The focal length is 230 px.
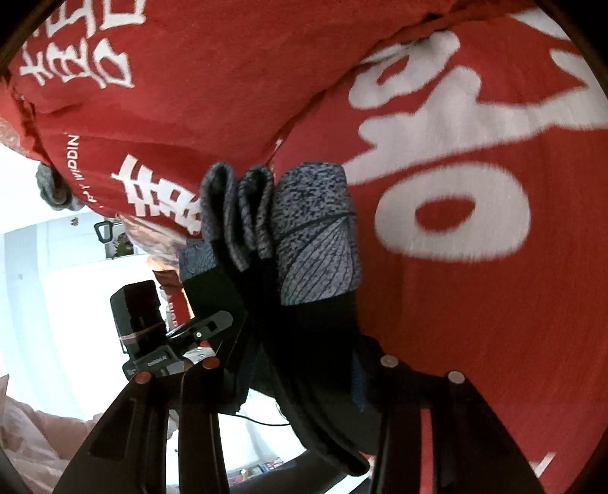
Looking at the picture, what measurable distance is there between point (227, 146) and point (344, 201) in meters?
0.265

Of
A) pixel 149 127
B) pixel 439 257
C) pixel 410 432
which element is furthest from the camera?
pixel 149 127

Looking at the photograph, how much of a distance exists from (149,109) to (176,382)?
0.994 ft

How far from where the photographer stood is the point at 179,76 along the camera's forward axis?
6.02 inches

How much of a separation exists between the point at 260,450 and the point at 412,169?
127.77 inches

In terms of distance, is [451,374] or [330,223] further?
[330,223]

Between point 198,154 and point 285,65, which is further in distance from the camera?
point 198,154

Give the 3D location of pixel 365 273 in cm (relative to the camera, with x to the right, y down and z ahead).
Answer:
(5.6, 1.2, 19.1)

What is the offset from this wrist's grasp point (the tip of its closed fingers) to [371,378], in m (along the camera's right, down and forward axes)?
(0.026, 0.007, -0.054)

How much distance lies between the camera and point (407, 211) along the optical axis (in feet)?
0.511

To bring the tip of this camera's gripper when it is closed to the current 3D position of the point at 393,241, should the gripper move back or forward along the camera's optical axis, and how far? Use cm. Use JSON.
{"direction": "forward", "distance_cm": 3.9}

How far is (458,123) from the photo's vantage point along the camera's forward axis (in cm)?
10.8

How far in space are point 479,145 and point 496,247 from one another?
0.064 meters

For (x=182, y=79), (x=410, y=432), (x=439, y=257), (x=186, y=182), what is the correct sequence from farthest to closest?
(x=186, y=182), (x=182, y=79), (x=439, y=257), (x=410, y=432)

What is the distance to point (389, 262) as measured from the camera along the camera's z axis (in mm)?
170

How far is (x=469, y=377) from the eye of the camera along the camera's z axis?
0.354 ft

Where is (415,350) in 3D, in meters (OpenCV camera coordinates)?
(0.084, 0.065, 0.143)

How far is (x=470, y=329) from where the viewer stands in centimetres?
11.3

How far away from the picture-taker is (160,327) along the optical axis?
0.902ft

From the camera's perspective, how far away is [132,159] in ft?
1.148

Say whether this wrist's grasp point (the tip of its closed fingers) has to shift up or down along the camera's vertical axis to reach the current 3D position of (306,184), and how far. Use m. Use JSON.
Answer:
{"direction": "up", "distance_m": 0.074}

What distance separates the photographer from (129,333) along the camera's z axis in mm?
210

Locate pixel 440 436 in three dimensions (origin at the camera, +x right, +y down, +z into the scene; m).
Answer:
(0.046, 0.057, 0.049)

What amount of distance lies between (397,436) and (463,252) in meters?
0.117

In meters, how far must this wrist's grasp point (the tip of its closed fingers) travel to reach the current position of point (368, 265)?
0.089

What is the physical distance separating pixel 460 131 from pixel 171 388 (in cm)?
20.7

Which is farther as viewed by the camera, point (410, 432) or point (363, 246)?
point (363, 246)
